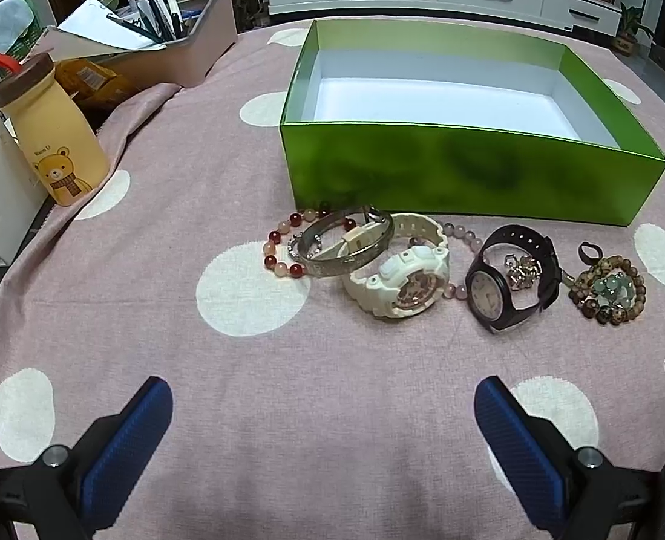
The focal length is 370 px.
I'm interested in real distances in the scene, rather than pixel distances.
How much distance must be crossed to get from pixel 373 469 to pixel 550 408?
102 mm

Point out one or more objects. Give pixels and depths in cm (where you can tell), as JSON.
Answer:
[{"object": "silver bangle", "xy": [343, 247]}, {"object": "white watch", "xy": [397, 279], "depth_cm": 17.9}]

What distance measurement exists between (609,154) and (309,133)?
0.192 m

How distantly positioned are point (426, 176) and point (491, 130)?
5.2 centimetres

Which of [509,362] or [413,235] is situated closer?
[509,362]

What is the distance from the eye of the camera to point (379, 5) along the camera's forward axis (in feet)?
4.813

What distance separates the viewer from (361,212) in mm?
247

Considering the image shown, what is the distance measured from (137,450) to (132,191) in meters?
0.264

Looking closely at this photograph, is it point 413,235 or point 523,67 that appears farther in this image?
point 523,67

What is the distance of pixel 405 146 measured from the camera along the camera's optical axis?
20.2 centimetres

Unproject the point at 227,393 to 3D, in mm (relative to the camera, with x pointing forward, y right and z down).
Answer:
(186, -56, 66)

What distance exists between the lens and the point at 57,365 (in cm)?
19.5

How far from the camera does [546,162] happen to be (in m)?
0.198

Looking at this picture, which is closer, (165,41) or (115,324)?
(115,324)

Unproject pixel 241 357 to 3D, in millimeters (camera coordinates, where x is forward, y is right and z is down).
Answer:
(198, -50, 48)

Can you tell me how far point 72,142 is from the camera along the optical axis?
0.253 meters

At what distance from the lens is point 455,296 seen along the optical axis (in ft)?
0.696

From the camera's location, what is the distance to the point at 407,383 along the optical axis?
0.607ft
